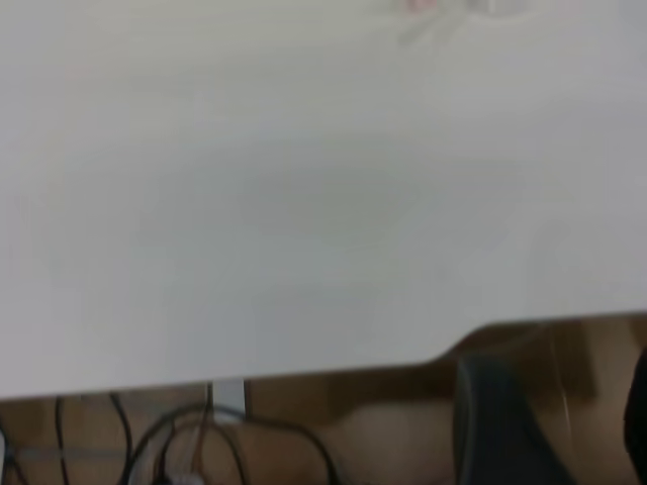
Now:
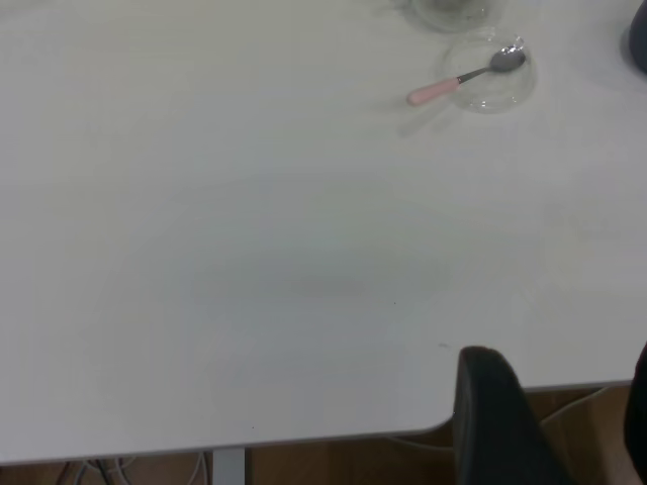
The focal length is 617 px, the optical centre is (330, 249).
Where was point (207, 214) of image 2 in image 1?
[192, 140]
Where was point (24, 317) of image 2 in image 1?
[6, 255]
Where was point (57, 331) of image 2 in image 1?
[41, 269]
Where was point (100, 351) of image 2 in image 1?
[88, 288]
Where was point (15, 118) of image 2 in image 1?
out of view
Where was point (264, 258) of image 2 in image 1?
[255, 186]
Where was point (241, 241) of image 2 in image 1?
[229, 169]
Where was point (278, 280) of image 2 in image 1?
[271, 210]
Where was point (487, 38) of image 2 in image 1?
out of view
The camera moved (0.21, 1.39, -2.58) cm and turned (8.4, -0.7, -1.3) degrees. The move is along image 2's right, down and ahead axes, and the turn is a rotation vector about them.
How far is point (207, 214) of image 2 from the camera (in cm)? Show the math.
Same point in image 1: (192, 140)
Lens distortion: small
With the camera's turn undone = (192, 140) rotated by (-8.4, 0.7, 1.3) degrees = (203, 229)
Disparity in y = 229 - 214 = 15 px
Pixels from centre = 229 - 249 = -20 px
Depth = (focal length * move down - pixels from centre * move ahead) / disparity = (617 * 1.39 - (-20) * (-2.58)) / 15 = (857.63 - 51.6) / 15 = 806.03 / 15 = 53.7 cm
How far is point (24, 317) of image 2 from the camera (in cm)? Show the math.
Same point in image 1: (6, 255)
Lens distortion: small
With the camera's turn undone = (6, 255) rotated by (-8.4, 0.7, 1.3) degrees = (11, 339)
Disparity in y = 339 - 317 = 22 px
Pixels from centre = 339 - 249 = 90 px
Depth = (focal length * move down - pixels from centre * move ahead) / disparity = (617 * 1.39 - 90 * (-2.58)) / 22 = (857.63 - (-232.2)) / 22 = 1089.83 / 22 = 49.5 cm
